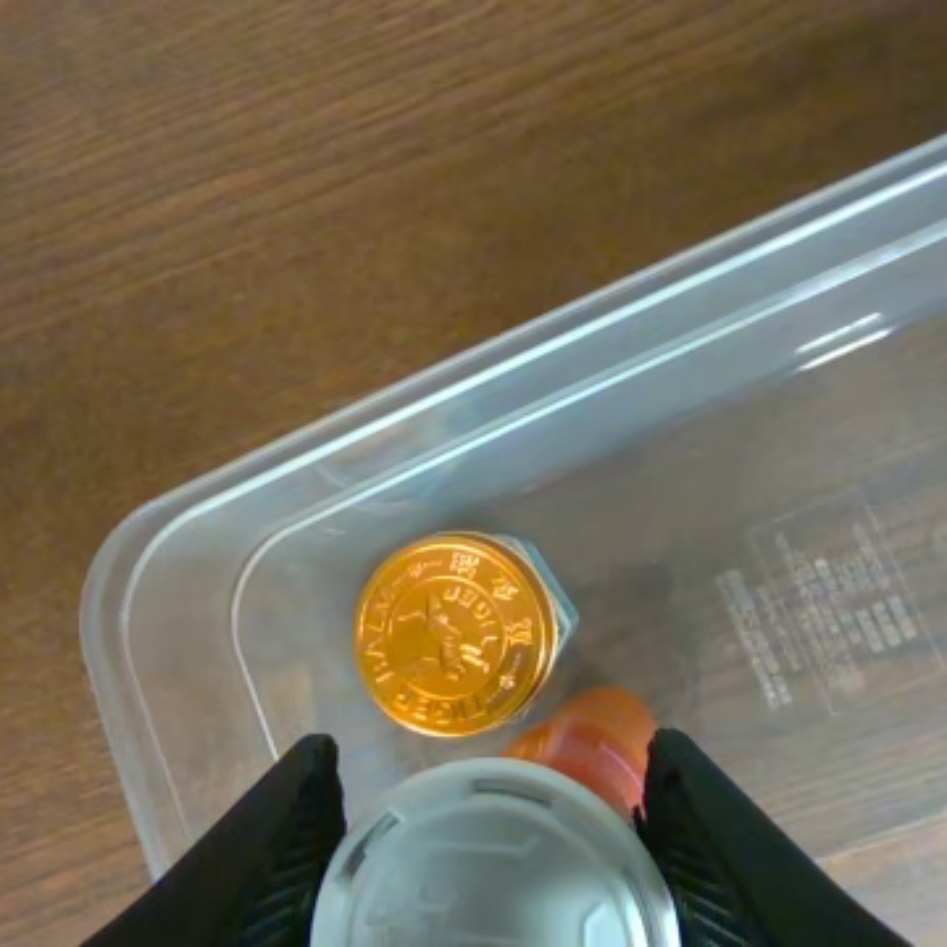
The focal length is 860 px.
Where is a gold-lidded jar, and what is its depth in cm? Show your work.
Pixel: (461, 616)
Endpoints: (370, 689), (549, 574)
Size in the image = sqrt((549 - 370)**2 + (689 - 574)**2) = 213 px
Actual size ~ 4.1 cm
Depth = focal length * actual size / size in the image = 860 * 4.1 / 213 = 16.6 cm
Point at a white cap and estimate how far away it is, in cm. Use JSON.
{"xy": [490, 858], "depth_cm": 7.9}
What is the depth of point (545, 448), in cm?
22.0
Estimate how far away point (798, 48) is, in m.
0.23
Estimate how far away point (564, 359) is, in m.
0.13
